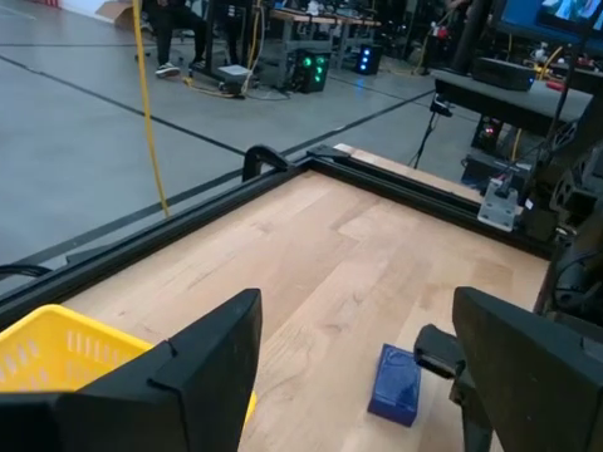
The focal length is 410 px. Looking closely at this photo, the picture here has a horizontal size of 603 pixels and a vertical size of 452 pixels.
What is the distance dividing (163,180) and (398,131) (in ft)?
8.165

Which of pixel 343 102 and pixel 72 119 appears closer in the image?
pixel 72 119

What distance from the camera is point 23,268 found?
123.8 centimetres

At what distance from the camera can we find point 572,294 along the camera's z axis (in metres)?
0.252

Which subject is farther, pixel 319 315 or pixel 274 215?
pixel 274 215

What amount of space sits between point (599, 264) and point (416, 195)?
0.409 meters

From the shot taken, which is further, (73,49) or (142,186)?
(73,49)

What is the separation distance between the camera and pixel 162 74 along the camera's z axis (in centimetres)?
425.6

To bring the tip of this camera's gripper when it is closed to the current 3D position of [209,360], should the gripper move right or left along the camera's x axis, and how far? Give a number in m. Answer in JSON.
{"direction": "left", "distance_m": 0.030}

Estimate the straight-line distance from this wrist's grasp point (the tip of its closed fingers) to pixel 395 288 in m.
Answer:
0.345

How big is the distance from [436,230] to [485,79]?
0.594 m

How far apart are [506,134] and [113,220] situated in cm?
326.4

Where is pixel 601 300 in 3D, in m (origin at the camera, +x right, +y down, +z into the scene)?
(0.184, 0.046, 0.240)

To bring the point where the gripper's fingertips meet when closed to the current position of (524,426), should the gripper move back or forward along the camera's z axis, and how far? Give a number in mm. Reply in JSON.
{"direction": "back", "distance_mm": 35}

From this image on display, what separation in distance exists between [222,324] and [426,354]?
22.6 centimetres

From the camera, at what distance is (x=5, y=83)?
10.679 feet

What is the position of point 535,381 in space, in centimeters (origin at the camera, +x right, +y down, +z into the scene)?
(4.2, 2.8, 7.0)

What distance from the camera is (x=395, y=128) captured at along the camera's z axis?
4.060 m

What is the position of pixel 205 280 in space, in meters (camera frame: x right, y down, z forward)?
(-0.093, 0.053, 0.399)

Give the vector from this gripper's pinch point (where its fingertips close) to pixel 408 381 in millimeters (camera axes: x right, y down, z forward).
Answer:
(69, 100, 201)

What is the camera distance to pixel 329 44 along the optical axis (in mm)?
4979

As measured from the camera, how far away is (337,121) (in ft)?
12.888

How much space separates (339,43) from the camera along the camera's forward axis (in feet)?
18.640

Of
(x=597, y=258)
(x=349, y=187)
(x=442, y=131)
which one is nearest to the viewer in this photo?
(x=597, y=258)

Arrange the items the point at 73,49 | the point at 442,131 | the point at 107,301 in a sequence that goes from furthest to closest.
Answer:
the point at 73,49
the point at 442,131
the point at 107,301

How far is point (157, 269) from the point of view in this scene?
403mm

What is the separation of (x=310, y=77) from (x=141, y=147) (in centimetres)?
259.7
